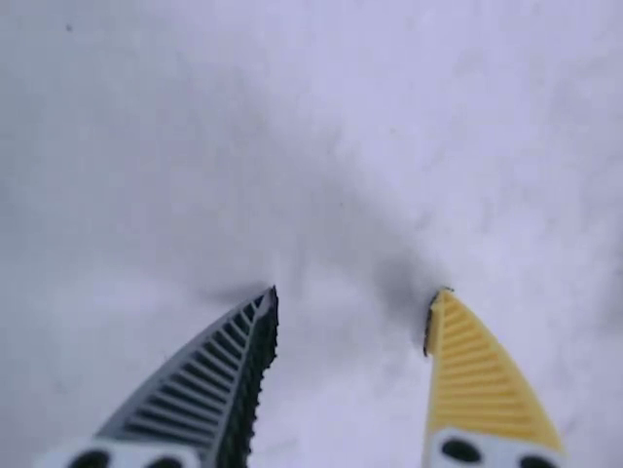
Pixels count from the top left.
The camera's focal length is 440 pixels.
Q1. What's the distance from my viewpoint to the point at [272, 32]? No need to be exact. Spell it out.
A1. eleven centimetres

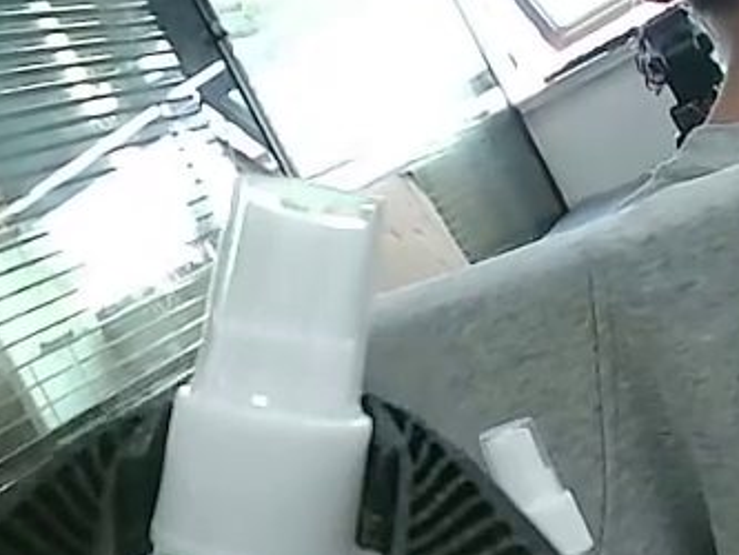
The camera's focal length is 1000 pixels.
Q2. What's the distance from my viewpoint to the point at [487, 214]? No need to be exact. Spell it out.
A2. one hundred seventy-seven centimetres

